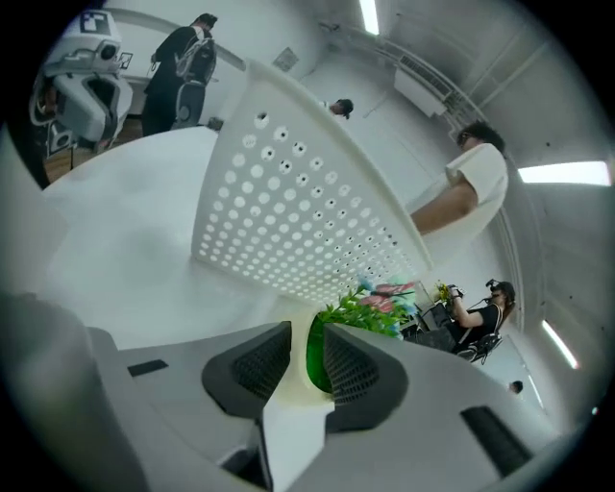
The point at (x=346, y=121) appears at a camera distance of 2.1 m.
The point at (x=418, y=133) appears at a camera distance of 1.7 m.
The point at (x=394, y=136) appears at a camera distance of 1.9 m.
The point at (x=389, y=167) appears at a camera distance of 2.2 m.
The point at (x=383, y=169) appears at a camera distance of 2.2 m.
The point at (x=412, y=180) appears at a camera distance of 2.1 m.
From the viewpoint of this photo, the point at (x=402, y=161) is 2.0 m away.
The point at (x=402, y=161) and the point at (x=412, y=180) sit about 0.4 m from each other.
